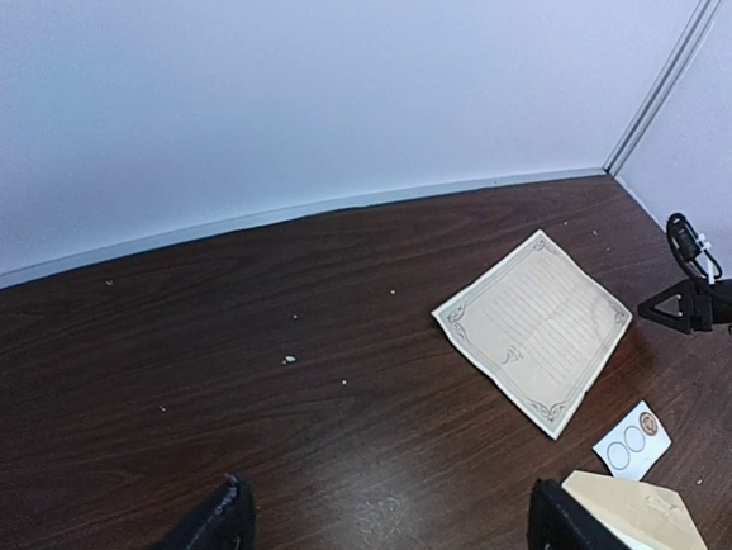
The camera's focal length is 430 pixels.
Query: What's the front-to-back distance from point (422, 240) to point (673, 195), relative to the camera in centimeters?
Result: 18.2 cm.
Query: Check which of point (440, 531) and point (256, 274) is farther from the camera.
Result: Point (256, 274).
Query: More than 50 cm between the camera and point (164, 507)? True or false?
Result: False.
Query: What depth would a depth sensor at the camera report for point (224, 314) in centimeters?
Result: 40.6 cm.
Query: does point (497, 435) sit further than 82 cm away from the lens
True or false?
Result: False.
